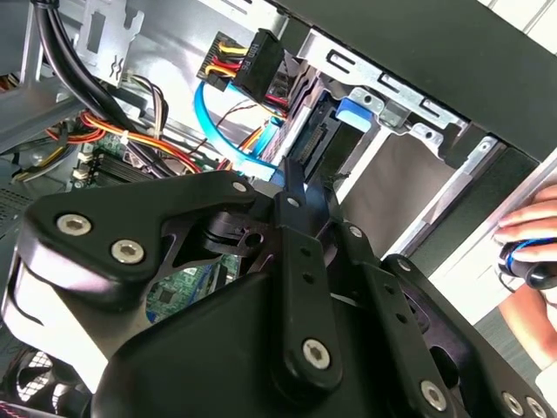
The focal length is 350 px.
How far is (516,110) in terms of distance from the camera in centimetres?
14.4

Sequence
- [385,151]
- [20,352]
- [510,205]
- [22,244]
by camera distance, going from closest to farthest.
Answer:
[22,244]
[385,151]
[20,352]
[510,205]

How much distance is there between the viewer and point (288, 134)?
182mm

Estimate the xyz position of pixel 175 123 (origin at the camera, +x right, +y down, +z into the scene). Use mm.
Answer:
(-98, -80, 329)

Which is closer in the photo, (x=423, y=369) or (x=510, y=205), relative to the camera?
(x=423, y=369)

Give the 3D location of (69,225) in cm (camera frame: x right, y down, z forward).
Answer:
(-4.2, 0.4, 7.0)

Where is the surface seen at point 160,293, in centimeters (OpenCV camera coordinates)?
(-14.2, 10.5, 41.8)

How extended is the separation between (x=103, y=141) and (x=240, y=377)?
12.52 inches

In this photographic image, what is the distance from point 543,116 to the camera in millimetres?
145

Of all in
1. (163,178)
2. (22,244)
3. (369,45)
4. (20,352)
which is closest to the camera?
(22,244)

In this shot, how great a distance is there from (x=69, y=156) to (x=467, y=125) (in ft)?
1.13

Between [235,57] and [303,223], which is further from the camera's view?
[235,57]

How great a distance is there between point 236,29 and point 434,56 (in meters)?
0.20

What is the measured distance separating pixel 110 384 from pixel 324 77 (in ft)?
0.56

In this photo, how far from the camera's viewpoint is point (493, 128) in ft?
0.49

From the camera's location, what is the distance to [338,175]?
18.2cm

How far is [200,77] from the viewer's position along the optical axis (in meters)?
0.17

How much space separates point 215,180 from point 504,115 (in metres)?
0.13

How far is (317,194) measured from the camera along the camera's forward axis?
14.7cm

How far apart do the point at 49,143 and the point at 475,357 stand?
36.6cm

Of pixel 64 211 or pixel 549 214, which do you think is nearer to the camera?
pixel 64 211

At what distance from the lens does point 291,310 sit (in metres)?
0.07

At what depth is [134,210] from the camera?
0.08m
